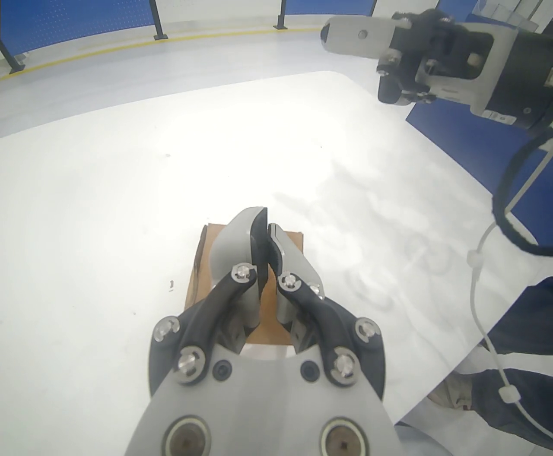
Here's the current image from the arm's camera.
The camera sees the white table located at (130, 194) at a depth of 279 millimeters.
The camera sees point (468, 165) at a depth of 369 millimeters.
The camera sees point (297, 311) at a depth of 82 millimeters.
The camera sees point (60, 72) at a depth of 1701 millimeters.
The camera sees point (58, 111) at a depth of 1406 millimeters.
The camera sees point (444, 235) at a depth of 284 millimeters.
